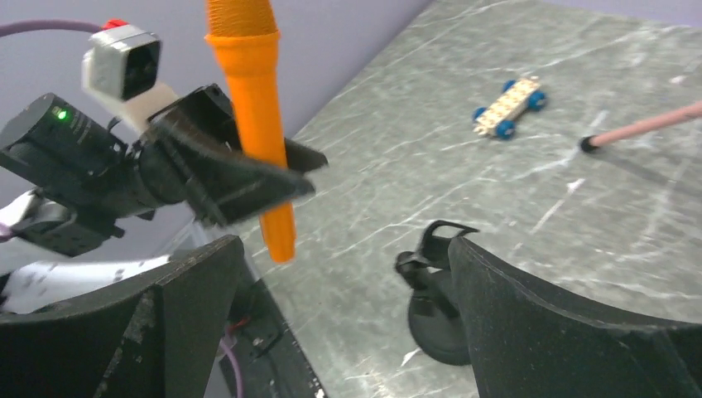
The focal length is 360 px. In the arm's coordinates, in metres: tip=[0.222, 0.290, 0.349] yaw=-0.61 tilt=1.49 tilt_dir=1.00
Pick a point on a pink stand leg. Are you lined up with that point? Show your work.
Pink stand leg: at (685, 114)
Where the gripper would land if lowered straight down: (494, 370)
Error right in the picture ~ 0.226 m
Error up in the picture ~ 0.175 m
Picture right, in the arm's axes = (cos(yaw), sin(yaw)) = (cos(-0.61), sin(-0.61)) = (0.820, -0.573)
Picture up, in the arm's axes = (-sin(yaw), cos(yaw)) = (0.573, 0.820)
Move = error right * picture right + error up * picture up = 0.226 * (0.820, -0.573) + 0.175 * (0.573, 0.820) = (0.286, 0.014) m
Goal = tip + move = (0.222, 0.290) + (0.286, 0.014) = (0.508, 0.304) m
Distance to move = sqrt(0.286**2 + 0.014**2) = 0.286 m
Lined up (within 0.02 m)? 0.286 >= 0.02, so no
